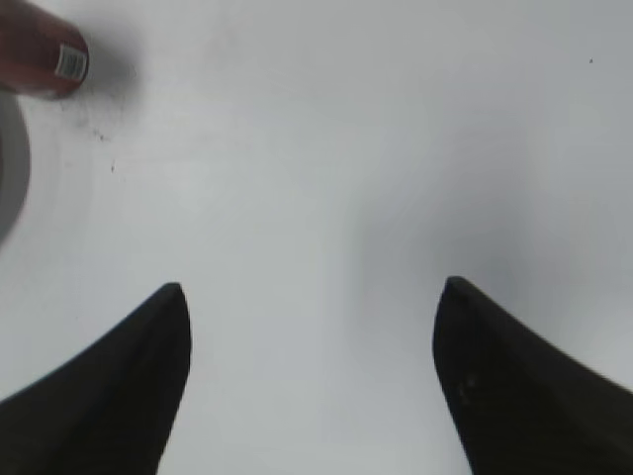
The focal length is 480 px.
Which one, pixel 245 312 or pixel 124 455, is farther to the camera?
pixel 245 312

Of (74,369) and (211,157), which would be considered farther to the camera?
(211,157)

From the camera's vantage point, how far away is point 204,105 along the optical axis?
32.1cm

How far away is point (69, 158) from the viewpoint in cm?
32.7

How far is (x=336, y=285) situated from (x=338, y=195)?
0.06m

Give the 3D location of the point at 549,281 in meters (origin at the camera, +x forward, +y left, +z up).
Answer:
(0.340, -0.160, -0.043)

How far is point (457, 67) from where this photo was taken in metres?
0.32

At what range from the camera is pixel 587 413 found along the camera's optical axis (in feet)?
0.22

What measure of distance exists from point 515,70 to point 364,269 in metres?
0.16

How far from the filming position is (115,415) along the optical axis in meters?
0.08

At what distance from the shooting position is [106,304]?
0.34 metres

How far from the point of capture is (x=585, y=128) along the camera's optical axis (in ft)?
1.05

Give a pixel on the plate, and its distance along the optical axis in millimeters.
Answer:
[8,177], 329 millimeters

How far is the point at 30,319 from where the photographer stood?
347mm

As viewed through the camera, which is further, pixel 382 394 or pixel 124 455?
pixel 382 394

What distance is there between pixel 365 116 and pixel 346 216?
0.224ft

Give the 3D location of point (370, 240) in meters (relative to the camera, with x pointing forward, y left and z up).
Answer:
(0.336, -0.036, -0.015)

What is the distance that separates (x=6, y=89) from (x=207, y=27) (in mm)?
124
